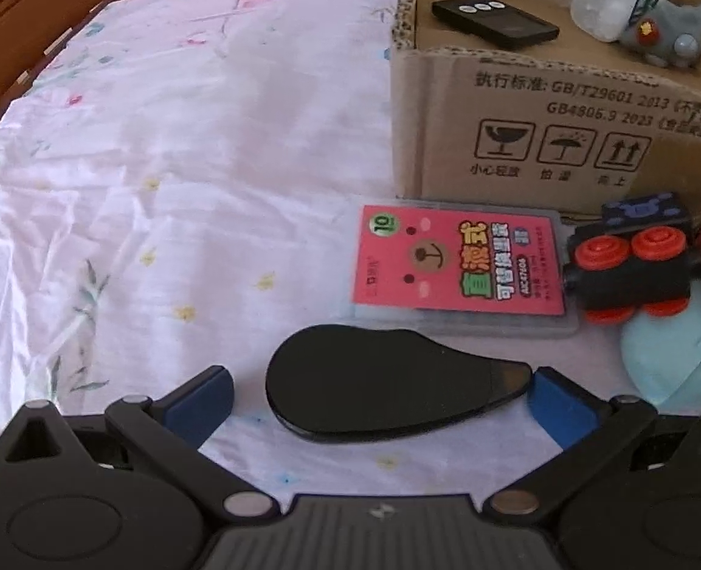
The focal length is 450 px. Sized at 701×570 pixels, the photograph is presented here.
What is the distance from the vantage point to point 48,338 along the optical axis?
0.527 feet

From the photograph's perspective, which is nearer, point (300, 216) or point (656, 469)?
point (656, 469)

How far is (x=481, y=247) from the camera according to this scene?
0.166m

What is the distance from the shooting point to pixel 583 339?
153mm

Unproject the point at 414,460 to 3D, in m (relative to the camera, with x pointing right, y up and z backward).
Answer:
(0.020, -0.057, -0.137)

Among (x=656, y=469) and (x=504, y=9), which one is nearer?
(x=656, y=469)

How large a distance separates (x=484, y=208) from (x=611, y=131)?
0.199 ft

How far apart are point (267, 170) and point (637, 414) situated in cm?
17.6

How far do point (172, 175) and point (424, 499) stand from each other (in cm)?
19.0

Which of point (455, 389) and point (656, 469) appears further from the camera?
point (455, 389)

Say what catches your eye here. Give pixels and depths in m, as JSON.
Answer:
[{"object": "black toy car", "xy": [628, 267], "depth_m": 0.127}, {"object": "cloth-covered bench", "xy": [143, 158], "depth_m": 0.211}, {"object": "flat black case", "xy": [386, 390], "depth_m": 0.143}, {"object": "pink card pack", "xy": [459, 264], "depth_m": 0.163}, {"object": "pale blue shell", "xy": [682, 350], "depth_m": 0.126}]

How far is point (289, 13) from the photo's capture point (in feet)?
0.934

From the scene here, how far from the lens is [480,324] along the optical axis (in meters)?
0.158

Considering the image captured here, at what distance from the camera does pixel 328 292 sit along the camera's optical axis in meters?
0.170

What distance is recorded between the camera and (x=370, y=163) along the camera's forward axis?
0.202 m

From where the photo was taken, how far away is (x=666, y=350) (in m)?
0.129

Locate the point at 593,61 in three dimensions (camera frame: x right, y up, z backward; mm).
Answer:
(147, 136, -223)

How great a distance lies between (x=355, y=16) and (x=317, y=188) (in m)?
0.168
